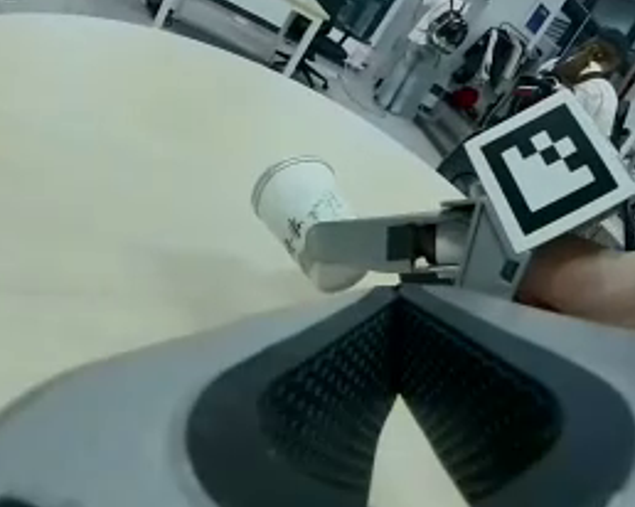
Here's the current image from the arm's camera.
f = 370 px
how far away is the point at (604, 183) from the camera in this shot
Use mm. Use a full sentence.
The photo places the point at (604, 183) at a depth of 142 millimeters.

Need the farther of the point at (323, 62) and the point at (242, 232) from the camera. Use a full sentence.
Seen from the camera, of the point at (323, 62) and the point at (242, 232) the further one is the point at (323, 62).

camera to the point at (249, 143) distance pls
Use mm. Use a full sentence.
From where the picture was taken, the point at (249, 143) is about 523 millimeters away.

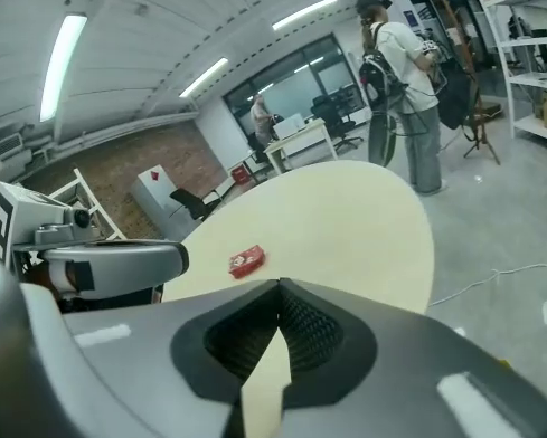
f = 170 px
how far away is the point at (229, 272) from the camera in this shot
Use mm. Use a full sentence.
The photo places the point at (229, 272) at a depth of 399 millimeters.

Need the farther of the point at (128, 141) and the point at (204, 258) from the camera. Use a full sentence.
Seen from the camera, of the point at (128, 141) and the point at (204, 258) the further one is the point at (128, 141).

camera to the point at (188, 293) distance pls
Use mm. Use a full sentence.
From where the picture was taken, the point at (188, 293) is about 465 millimeters away.

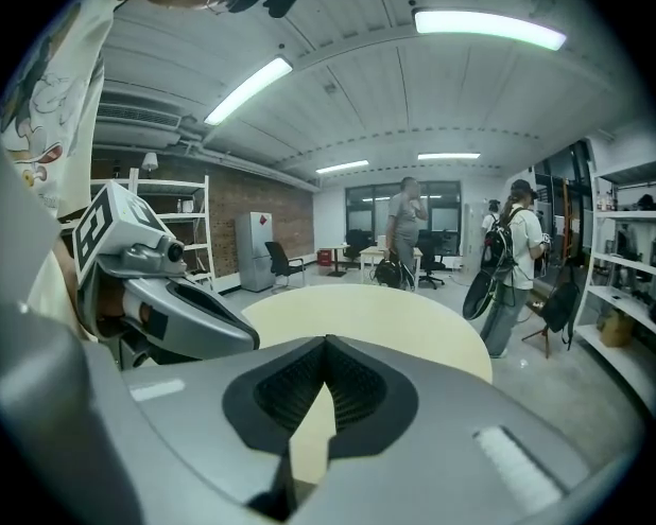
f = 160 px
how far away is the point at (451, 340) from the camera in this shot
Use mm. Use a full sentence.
The photo places the point at (451, 340) at a depth of 438 millimeters.

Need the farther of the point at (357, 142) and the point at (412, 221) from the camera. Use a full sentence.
Seen from the camera, of the point at (357, 142) and the point at (412, 221) the further one is the point at (357, 142).

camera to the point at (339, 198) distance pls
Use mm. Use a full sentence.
From where the picture was taken, the point at (339, 198) is about 5308 millimeters away.

